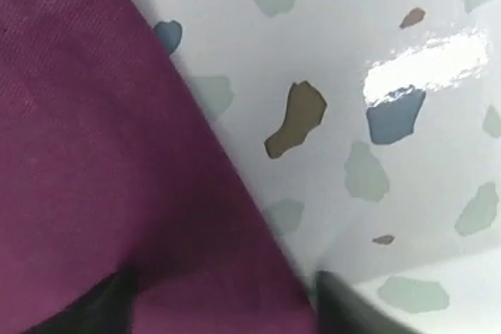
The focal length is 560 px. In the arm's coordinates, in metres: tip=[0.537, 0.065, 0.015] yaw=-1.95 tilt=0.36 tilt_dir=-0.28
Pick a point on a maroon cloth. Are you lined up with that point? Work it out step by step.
Maroon cloth: at (3, 144)
Going straight down, the gripper lands at: (220, 284)
Gap right in the picture ≈ -0.049 m
Gap up in the picture ≈ 0.042 m
Picture right, in the arm's axes = (cos(yaw), sin(yaw)) = (cos(-1.95), sin(-1.95)) = (-0.370, -0.929)
Picture up, in the arm's axes = (-sin(yaw), cos(yaw)) = (0.929, -0.370)
Move = gap right × picture right + gap up × picture up = -0.049 × (-0.370, -0.929) + 0.042 × (0.929, -0.370) = (0.057, 0.030) m
Goal = tip + move = (0.537, 0.065) + (0.057, 0.030) = (0.594, 0.095) m
Distance to move = √(0.057² + 0.030²) = 0.064 m
Lined up (within 0.02 m)? 0.064 ≥ 0.02, so no
